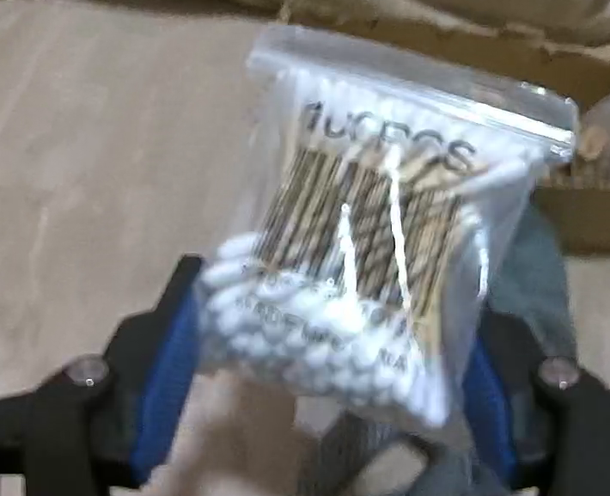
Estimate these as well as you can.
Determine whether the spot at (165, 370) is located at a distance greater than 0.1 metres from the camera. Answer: No
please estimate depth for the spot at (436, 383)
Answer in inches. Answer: 3.6
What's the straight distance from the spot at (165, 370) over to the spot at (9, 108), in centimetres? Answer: 30.6
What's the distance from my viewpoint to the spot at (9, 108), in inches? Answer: 12.2
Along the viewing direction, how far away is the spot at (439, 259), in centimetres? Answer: 9.7
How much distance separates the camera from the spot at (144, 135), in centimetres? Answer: 31.4
